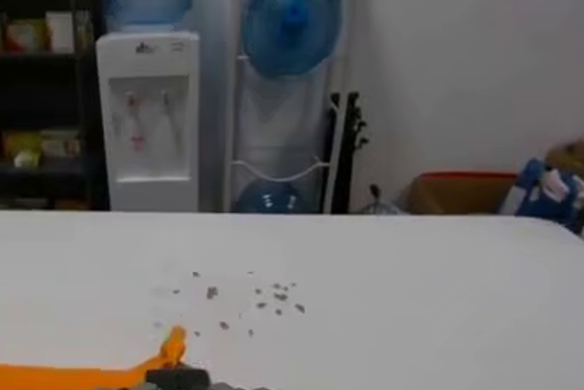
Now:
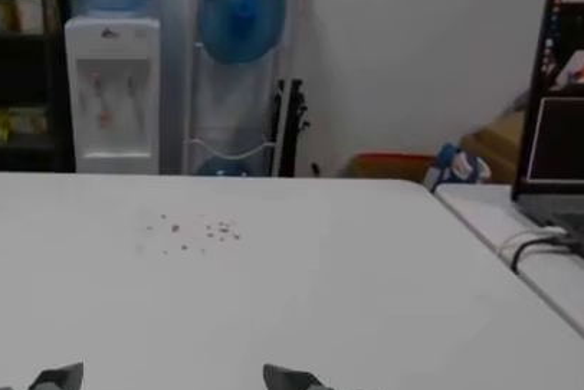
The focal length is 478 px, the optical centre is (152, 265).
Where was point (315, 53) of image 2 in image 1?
[374, 63]
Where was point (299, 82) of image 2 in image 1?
[356, 95]
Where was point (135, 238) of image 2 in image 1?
[156, 307]
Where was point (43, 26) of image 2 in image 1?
[74, 44]
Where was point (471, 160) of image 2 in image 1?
[566, 178]
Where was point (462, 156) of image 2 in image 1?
[554, 174]
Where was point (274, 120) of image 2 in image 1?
[327, 137]
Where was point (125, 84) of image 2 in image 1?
[162, 101]
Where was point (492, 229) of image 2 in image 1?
out of view
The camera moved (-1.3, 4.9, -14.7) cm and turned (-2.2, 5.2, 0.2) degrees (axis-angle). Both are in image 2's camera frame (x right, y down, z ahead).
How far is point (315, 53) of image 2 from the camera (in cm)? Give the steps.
Same point in image 1: (374, 63)
Lens distortion: small
Without the rotation = (374, 63) rotated by (2.2, -5.2, -0.2) degrees = (326, 48)
Parallax in x = 326 - 315 = 11 px
Pixels from centre = 326 - 152 = 174 px
Depth = (focal length · move right - pixels from centre · move ahead) / parallax = (478 · (-1.3) - 174 · (-14.7)) / 11 = (-621.4 - (-2557.8)) / 11 = 1936.4 / 11 = 176.0 cm
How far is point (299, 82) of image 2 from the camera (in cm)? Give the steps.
Same point in image 1: (356, 95)
Lens distortion: small
Without the rotation = (356, 95) rotated by (2.2, -5.2, -0.2) degrees = (308, 80)
Parallax in x = 308 - 299 = 9 px, too small to triangulate
Depth by eye ≈ 175.4 cm
